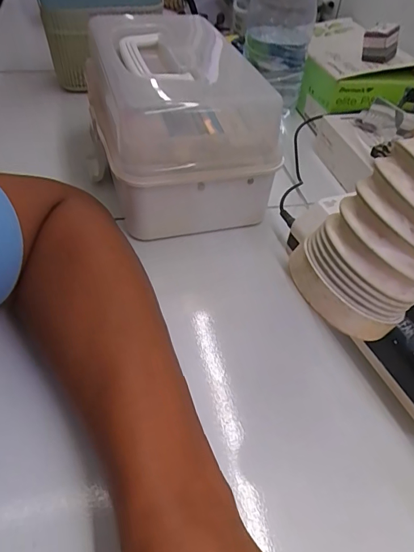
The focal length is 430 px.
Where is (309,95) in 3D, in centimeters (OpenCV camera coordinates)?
(14.0, -24.6, 58.5)

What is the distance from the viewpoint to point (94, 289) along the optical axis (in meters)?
0.269

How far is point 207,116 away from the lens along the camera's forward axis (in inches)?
13.88

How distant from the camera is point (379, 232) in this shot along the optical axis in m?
0.185

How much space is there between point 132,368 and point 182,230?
0.633ft

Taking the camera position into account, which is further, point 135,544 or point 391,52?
point 391,52

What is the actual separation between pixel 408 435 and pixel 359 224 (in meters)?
0.172

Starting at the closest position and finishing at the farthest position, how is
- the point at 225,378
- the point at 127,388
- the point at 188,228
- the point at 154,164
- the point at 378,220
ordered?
the point at 378,220, the point at 127,388, the point at 225,378, the point at 154,164, the point at 188,228

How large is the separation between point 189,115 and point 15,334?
0.215m

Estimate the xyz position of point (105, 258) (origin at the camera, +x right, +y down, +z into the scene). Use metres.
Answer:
(-0.068, -0.012, 0.285)

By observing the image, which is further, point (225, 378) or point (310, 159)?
point (310, 159)

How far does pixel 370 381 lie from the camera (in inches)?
12.17

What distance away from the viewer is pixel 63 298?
10.66 inches

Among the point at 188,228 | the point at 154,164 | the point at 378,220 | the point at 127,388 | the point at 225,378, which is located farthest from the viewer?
the point at 188,228

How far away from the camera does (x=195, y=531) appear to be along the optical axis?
18.5 cm

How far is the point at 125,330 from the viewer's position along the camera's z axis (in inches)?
10.14

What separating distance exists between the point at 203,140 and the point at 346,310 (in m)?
0.223

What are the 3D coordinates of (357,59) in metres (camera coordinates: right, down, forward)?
(0.190, -0.274, 0.542)

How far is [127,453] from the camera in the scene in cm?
21.4

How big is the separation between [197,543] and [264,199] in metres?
0.310

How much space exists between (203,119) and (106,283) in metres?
0.170

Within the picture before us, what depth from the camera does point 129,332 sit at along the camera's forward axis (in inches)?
10.11

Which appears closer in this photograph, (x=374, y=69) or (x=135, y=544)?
(x=135, y=544)
